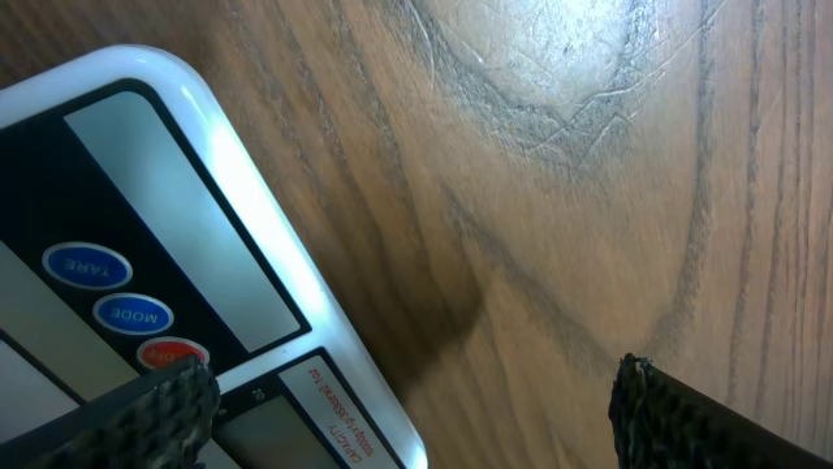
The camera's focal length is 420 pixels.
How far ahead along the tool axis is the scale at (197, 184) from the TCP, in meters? 0.013 m
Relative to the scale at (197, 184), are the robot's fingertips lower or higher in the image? lower
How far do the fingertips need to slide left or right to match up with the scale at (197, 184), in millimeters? left: 46 mm
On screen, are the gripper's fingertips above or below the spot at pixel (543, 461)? above
